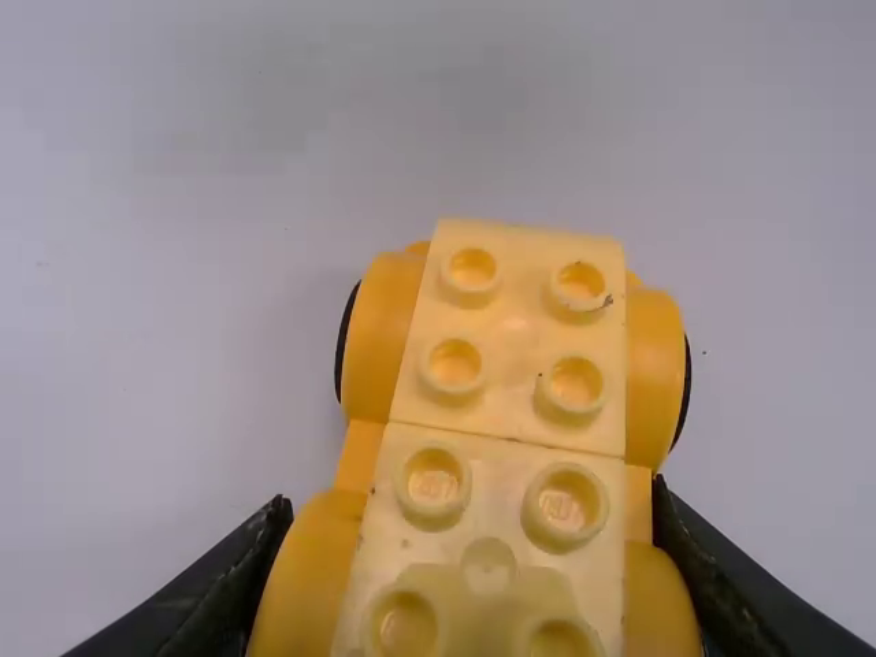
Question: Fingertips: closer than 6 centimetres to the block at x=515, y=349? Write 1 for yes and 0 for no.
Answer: 1

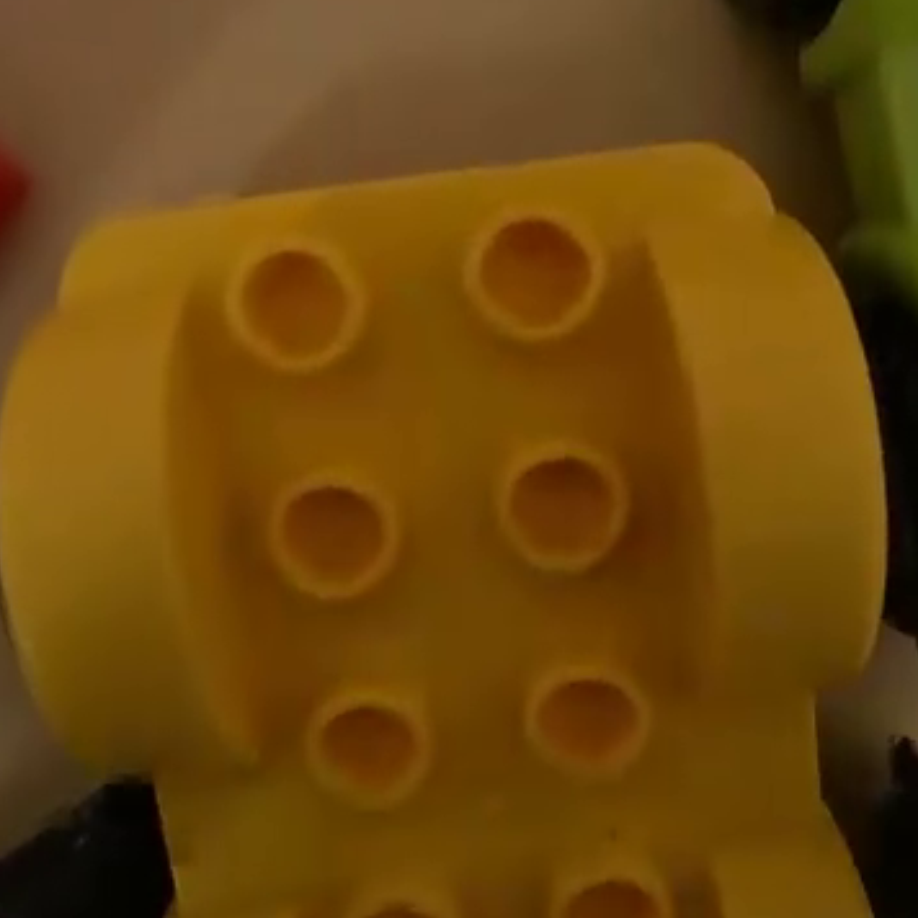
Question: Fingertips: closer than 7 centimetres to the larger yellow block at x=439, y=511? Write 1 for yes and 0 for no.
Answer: 1

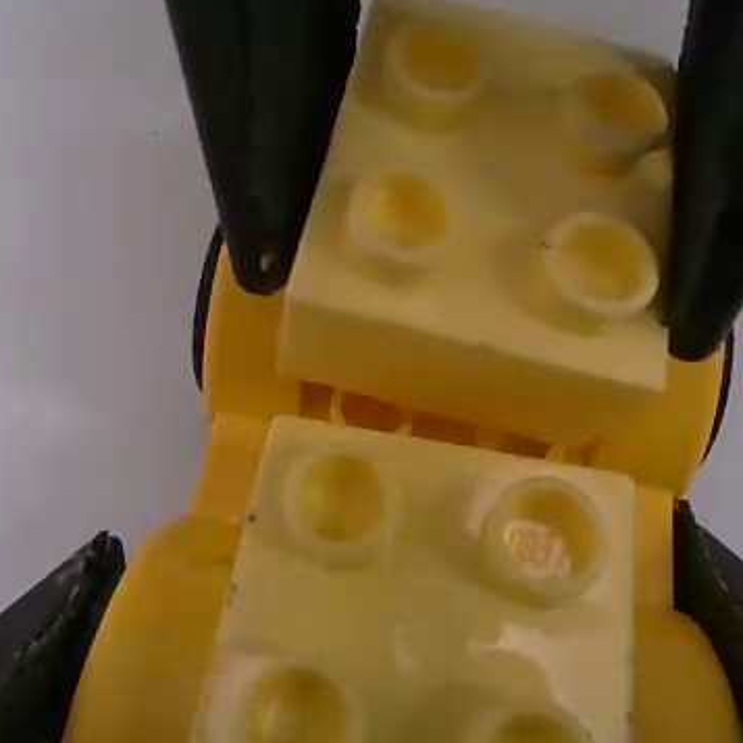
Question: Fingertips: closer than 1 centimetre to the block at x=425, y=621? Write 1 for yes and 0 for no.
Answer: 0

